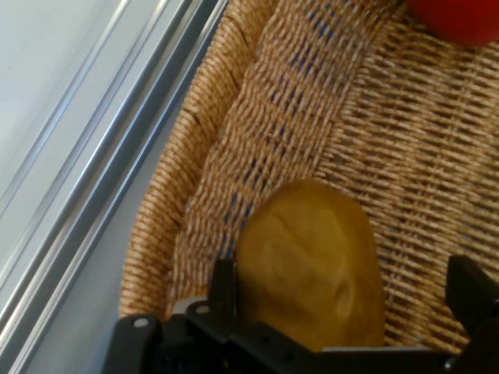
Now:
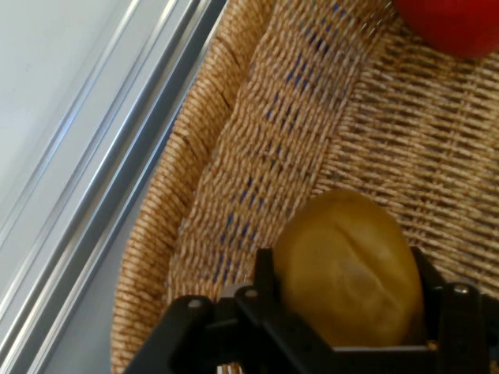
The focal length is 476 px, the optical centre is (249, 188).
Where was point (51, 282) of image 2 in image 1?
[45, 265]
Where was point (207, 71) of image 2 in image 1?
[217, 49]
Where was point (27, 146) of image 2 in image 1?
[21, 127]
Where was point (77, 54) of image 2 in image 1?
[74, 35]
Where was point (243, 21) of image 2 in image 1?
[253, 2]
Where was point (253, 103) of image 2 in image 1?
[259, 84]
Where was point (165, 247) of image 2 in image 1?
[172, 223]
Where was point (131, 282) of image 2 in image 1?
[140, 256]
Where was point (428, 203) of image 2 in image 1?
[429, 186]
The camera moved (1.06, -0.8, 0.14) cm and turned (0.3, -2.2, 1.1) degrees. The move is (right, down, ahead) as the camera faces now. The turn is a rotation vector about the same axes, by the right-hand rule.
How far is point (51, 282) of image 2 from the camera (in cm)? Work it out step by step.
In image 1: (45, 265)
Lens distortion: small
Corrected for the turn = (45, 265) rotated by (-0.3, 2.2, -1.1) degrees = (68, 270)
Disparity in x = 68 - 51 = 17 px
Pixels from centre = 68 - 249 = -181 px
Depth = (focal length × move right - pixels from centre × move ahead) / disparity = (476 × 1.06 - (-181) × 0.14) / 17 = (504.56 - (-25.34)) / 17 = 529.9 / 17 = 31.2 cm
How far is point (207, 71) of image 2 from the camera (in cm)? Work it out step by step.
In image 1: (217, 49)
Lens distortion: small
Corrected for the turn = (217, 49) rotated by (-0.3, 2.2, -1.1) degrees = (233, 52)
Disparity in x = 233 - 207 = 26 px
Pixels from centre = 233 - 249 = -16 px
Depth = (focal length × move right - pixels from centre × move ahead) / disparity = (476 × 1.06 - (-16) × 0.14) / 26 = (504.56 - (-2.24)) / 26 = 506.8 / 26 = 19.5 cm
